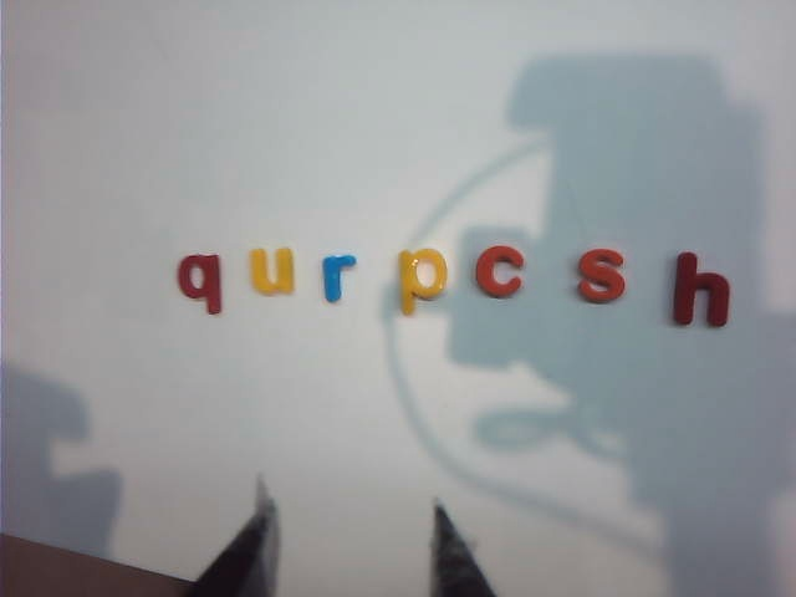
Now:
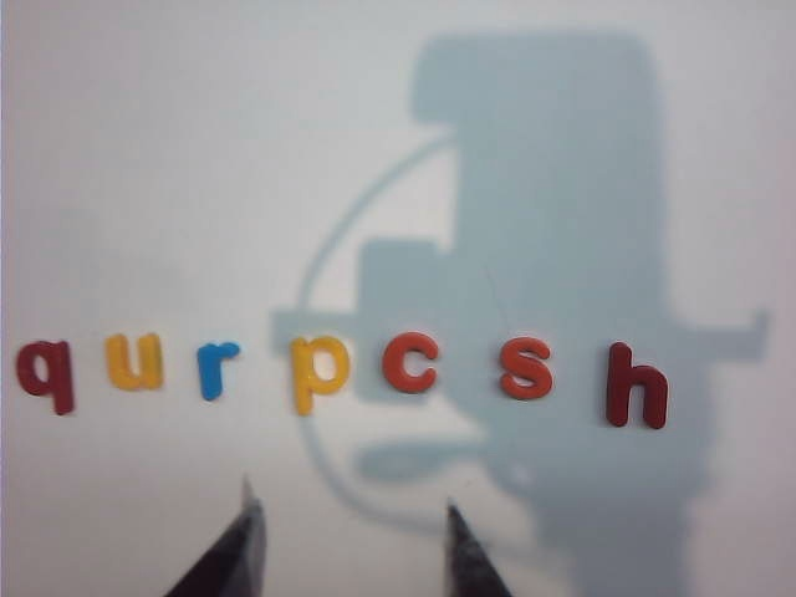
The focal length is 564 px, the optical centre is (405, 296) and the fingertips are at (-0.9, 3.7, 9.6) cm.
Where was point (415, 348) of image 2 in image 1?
[504, 259]
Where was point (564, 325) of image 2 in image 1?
[636, 237]
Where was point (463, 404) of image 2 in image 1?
[544, 307]
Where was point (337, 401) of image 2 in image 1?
[436, 304]
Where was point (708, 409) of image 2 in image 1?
[768, 310]
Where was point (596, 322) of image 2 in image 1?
[666, 235]
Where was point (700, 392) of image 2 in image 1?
[761, 295]
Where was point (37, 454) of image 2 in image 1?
[191, 348]
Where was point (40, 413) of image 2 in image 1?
[195, 313]
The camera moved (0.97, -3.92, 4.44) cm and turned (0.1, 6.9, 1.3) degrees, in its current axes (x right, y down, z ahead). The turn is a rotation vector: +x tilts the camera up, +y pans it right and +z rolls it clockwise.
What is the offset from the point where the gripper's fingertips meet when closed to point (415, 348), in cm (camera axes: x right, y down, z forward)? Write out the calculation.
In image 1: (504, 259)
Lens distortion: small
With the camera's turn undone = (504, 259) rotated by (-0.1, -6.9, -1.3) degrees = (434, 259)
Disparity in y = 259 − 348 = -89 px
Pixels from centre = 259 − 296 = -37 px
Depth = (focal length × move down − pixels from centre × move ahead) ÷ disparity = (564 × (-3.92) − (-37) × 4.44) ÷ (-89) = (-2210.88 − (-164.28)) ÷ (-89) = -2046.6 ÷ (-89) = 23.0 cm
Right of the camera = (x − centre x) × depth ÷ focal length = (415 − 405) × 23.0 ÷ 564 = 0.4 cm
Down from the camera = (y − centre y) × depth ÷ focal length = (348 − 296) × 23.0 ÷ 564 = 2.1 cm
From the fingertips = (right, down, depth) − fingertips = (0.4, 2.1, 23.0) − (-0.9, 3.7, 9.6) = (1.3, -1.6, 13.4) cm
Between the fingers? no
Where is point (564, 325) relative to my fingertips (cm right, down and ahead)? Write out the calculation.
In image 1: (636, 237)
Lens distortion: small
With the camera's turn undone = (636, 237) rotated by (-0.1, -6.9, -1.3) degrees = (559, 236)
Disparity in y = 236 − 325 = -89 px
Pixels from centre = 236 − 296 = -60 px
Depth = (focal length × move down − pixels from centre × move ahead) ÷ disparity = (564 × (-3.92) − (-60) × 4.44) ÷ (-89) = (-2210.88 − (-266.4)) ÷ (-89) = -1944.48 ÷ (-89) = 21.8 cm
Right of the camera = (x − centre x) × depth ÷ focal length = (564 − 405) × 21.8 ÷ 564 = 6.1 cm
Down from the camera = (y − centre y) × depth ÷ focal length = (325 − 296) × 21.8 ÷ 564 = 1.1 cm
From the fingertips = (right, down, depth) − fingertips = (6.1, 1.1, 21.8) − (-0.9, 3.7, 9.6) = (7.0, -2.6, 12.2) cm
Between the fingers? no
